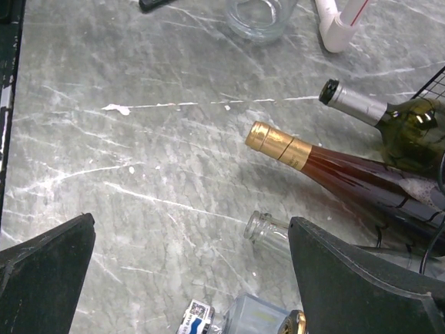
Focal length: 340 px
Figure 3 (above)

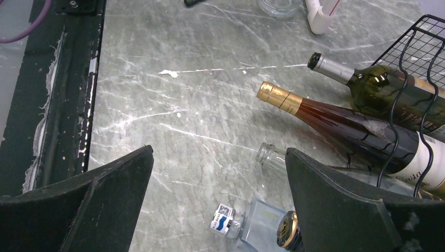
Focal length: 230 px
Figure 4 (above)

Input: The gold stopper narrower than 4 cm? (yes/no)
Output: yes
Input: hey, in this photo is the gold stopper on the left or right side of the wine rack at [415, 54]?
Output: left
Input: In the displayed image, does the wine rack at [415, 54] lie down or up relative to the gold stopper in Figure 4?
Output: up
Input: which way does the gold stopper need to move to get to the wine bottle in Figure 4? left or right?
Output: right
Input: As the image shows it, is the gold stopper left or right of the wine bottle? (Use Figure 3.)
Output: left
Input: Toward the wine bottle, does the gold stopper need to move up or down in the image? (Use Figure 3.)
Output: down
